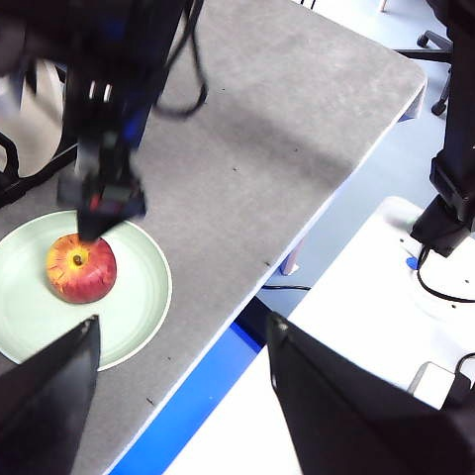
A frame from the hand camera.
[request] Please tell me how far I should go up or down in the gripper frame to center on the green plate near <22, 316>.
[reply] Down 169 mm.
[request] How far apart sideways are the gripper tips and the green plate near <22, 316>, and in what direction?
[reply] Left 169 mm.
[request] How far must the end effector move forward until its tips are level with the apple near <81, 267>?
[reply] Roughly 289 mm.
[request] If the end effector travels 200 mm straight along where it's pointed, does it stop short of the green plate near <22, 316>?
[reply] Yes.
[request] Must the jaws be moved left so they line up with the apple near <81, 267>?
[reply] Yes.
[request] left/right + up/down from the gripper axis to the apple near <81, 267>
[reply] Left 101 mm, down 111 mm.
